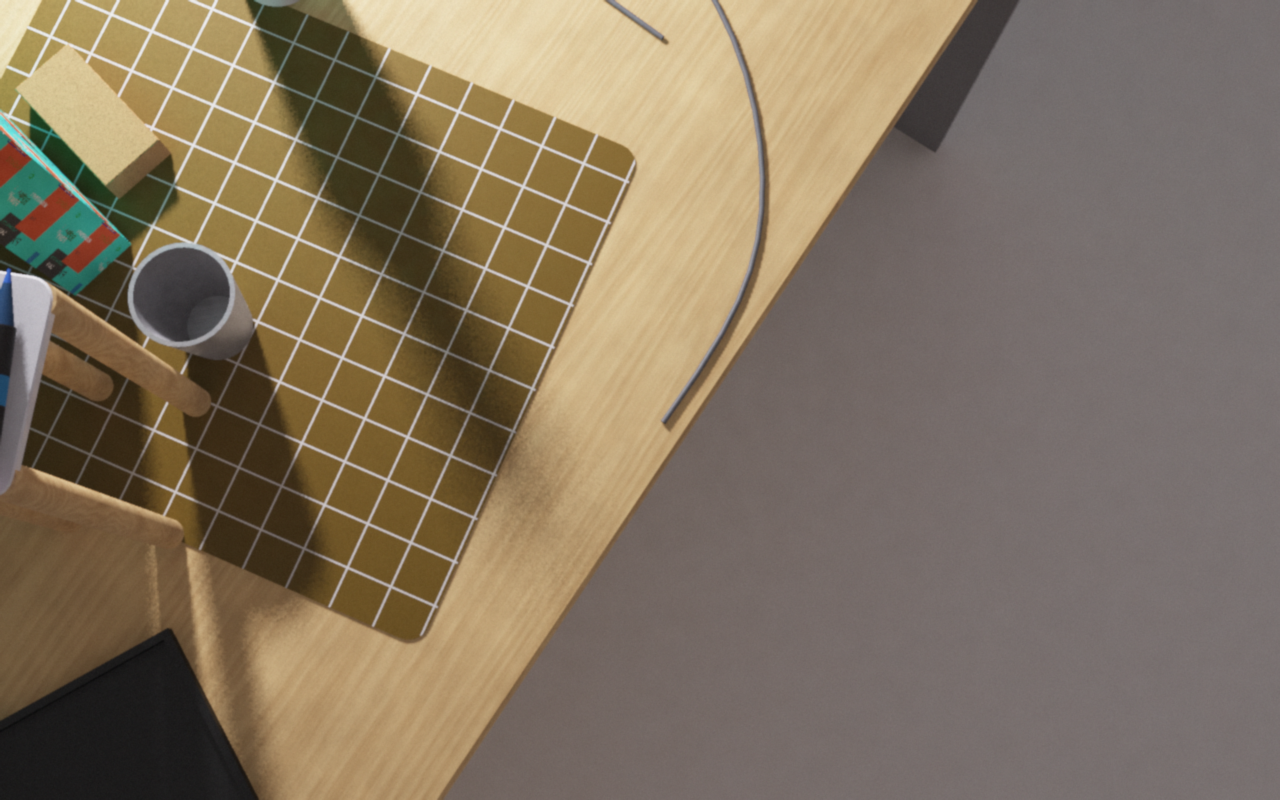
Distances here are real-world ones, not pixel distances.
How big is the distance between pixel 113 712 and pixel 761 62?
619 millimetres

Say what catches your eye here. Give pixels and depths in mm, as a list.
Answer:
- box [93,121]: 1117 mm

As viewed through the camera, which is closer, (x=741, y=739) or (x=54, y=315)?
(x=54, y=315)

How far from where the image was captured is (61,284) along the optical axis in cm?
109.7

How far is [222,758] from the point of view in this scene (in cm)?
107.2

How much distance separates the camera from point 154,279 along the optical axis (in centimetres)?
105.5

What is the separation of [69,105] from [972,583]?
3.946ft

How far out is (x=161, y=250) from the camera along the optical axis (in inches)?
40.81

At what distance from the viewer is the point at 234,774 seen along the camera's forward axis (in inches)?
41.86

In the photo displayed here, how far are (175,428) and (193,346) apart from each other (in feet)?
0.327

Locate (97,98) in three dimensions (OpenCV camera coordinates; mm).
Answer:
(-367, -204, 1120)

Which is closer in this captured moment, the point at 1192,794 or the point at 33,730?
the point at 33,730

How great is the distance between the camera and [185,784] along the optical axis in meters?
1.069

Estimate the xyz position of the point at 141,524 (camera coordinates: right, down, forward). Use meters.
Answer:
(-0.304, 0.076, 1.007)

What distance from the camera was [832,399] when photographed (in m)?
1.977

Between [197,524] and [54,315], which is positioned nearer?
[54,315]

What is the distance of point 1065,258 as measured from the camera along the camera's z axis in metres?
2.006

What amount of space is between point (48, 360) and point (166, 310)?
0.339ft
